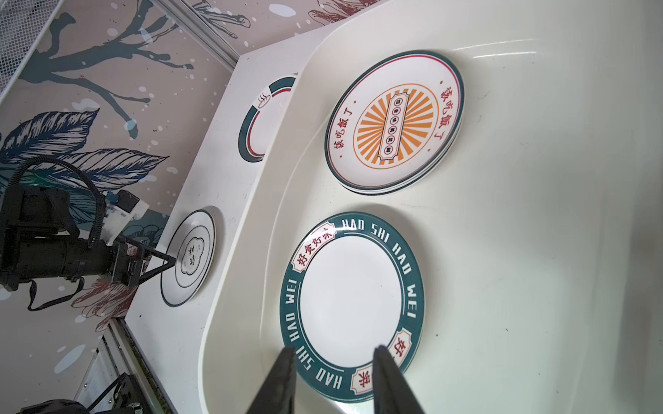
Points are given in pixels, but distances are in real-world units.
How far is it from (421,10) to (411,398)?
347 mm

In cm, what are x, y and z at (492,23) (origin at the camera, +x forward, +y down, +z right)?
(26.4, -17.4, 16.3)

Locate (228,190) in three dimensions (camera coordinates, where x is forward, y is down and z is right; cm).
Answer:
(54.0, -3.1, -21.2)

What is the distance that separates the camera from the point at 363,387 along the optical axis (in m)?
0.245

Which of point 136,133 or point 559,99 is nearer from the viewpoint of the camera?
point 559,99

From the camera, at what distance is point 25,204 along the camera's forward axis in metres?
0.368

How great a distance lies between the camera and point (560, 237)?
0.211 meters

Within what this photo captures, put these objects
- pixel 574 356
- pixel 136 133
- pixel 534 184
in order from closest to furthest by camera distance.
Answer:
pixel 574 356 → pixel 534 184 → pixel 136 133

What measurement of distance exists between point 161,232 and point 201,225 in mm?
257

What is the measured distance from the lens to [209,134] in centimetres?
68.4

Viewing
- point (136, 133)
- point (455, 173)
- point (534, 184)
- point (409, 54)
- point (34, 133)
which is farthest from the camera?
point (136, 133)

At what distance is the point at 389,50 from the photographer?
0.348 m

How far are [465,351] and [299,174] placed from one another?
26.8 cm

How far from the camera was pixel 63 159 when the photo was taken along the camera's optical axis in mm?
564

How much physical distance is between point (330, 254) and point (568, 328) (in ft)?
0.730

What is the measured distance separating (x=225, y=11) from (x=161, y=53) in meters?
0.193

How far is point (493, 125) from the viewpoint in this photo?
272 millimetres

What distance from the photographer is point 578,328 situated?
18.8cm

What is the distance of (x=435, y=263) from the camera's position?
0.261 metres

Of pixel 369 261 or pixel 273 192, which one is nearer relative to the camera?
pixel 369 261

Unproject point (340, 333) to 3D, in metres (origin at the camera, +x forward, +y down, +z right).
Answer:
(0.287, 0.131, 0.010)

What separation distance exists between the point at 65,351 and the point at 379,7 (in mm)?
916

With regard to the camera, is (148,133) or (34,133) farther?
(148,133)
